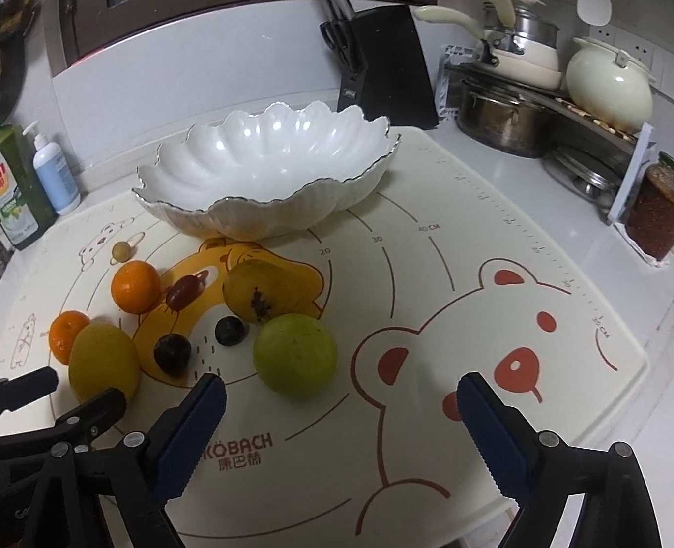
Tell me which of point (x=239, y=523) and point (x=381, y=204) is more distant from the lens.
A: point (x=239, y=523)
B: point (x=381, y=204)
Answer: B
Is point (x=464, y=311) farther from the camera than point (x=502, y=354)?
A: Yes
B: No
Answer: A
Let me check the distance from point (x=464, y=311) to point (x=338, y=299).
A: 160 millimetres
B: 97 millimetres
Answer: B
Point (x=202, y=112) and point (x=338, y=299): which one is nearer to the camera?
A: point (x=202, y=112)
B: point (x=338, y=299)
Answer: B
Tell me how far into the scene point (x=385, y=60) sits, measured from the camera.
A: 376 millimetres
B: 1789 millimetres
C: 820 millimetres
Answer: A
how far is it point (x=239, y=523) to point (x=385, y=60)
A: 544 millimetres
B: 339 millimetres
Answer: A
